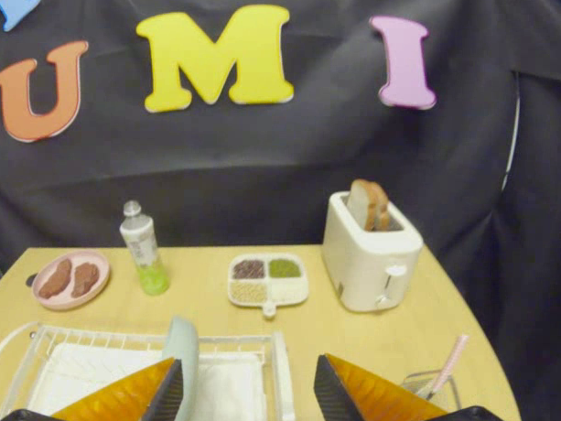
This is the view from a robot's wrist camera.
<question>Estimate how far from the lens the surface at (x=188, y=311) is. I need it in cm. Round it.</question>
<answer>Approx. 49 cm.</answer>
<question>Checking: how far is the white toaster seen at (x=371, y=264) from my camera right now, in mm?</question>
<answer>Approx. 446 mm.</answer>
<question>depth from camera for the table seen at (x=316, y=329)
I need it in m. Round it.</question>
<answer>Approx. 0.47 m.</answer>
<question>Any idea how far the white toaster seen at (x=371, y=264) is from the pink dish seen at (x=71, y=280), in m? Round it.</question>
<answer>Approx. 0.63 m.</answer>
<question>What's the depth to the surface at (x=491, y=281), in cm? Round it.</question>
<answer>Approx. 78 cm.</answer>
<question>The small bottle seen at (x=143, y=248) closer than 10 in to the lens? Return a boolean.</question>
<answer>False</answer>
